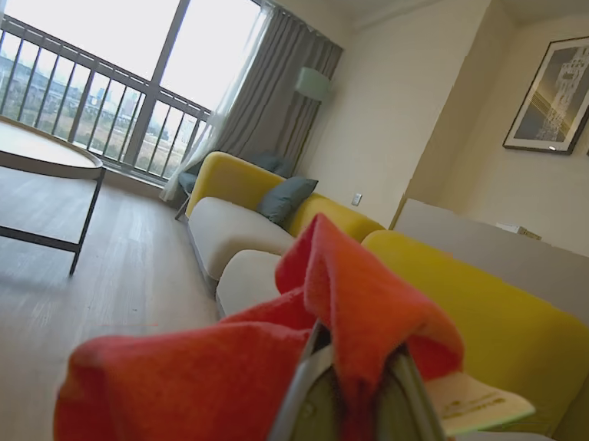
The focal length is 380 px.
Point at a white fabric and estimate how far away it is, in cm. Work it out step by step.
Pixel: (220, 116)
Edge pixels: (172, 198), (268, 21)
Apparent size = √((268 - 172)² + (198 - 21)²) = 201 px
Actual size ≈ 178.0 cm
Distance from the camera = focal length × actual size / apparent size = 380 × 178.0 / 201 = 336.5 cm
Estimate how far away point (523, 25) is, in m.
2.315
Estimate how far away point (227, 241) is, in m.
1.802
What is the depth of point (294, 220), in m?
2.568
